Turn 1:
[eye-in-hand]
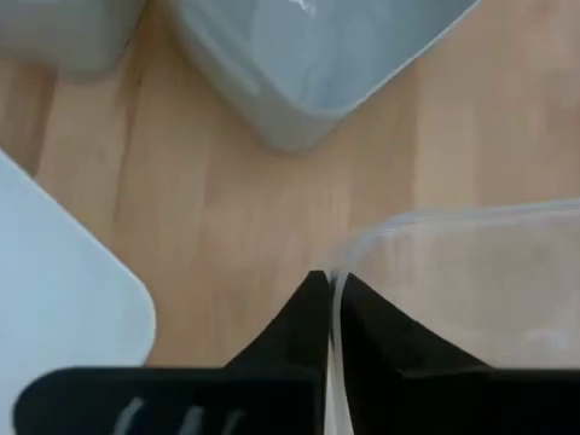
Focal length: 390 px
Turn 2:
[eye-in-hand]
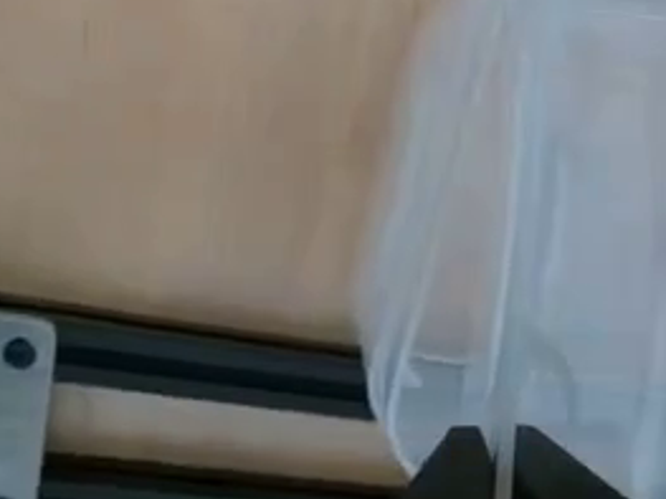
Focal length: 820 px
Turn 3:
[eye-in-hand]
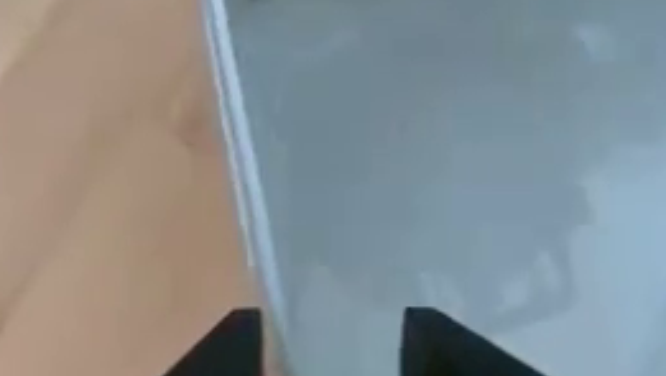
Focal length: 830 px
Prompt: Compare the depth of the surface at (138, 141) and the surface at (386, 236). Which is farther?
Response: The surface at (138, 141)

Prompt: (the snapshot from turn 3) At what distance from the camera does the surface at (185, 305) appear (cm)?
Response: Around 27.7 centimetres

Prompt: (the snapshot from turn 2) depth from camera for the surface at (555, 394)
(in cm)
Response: Around 28.9 centimetres

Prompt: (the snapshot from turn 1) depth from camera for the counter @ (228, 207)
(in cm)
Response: Around 24.0 centimetres

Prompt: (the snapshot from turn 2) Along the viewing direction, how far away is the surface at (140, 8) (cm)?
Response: Around 26.0 centimetres

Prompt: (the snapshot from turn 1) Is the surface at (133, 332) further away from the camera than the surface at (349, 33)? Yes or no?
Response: No

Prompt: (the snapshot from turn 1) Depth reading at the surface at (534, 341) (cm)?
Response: Around 26.5 centimetres

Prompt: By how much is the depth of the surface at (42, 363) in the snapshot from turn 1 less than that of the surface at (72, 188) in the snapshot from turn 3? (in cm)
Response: 7.2 centimetres

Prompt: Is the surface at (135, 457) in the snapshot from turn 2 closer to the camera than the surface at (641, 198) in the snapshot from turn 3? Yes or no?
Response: No

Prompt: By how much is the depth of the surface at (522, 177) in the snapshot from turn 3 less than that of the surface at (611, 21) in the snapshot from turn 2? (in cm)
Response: 6.3 centimetres

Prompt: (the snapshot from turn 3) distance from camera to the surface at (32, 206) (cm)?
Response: Around 27.2 centimetres

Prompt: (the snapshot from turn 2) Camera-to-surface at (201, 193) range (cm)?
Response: Around 27.6 centimetres

